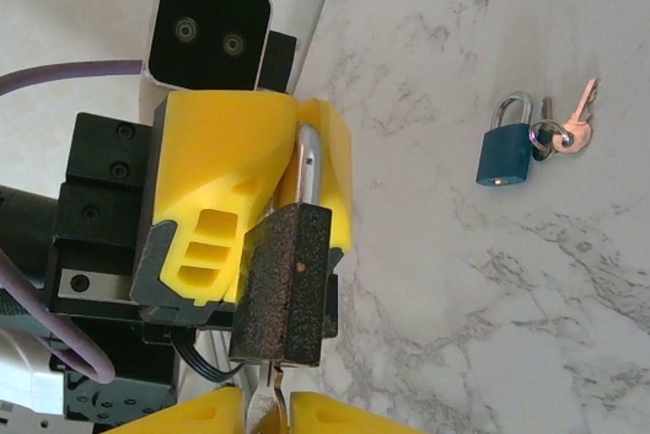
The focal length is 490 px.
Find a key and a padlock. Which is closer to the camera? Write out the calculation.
Key: pixel (579, 127), depth ≈ 18.9 cm
Padlock: pixel (505, 155), depth ≈ 21.0 cm
Comparison: 18.9 < 21.0
Closer: key
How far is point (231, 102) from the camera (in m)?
0.108
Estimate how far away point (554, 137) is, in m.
0.197
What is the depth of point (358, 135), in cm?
38.1
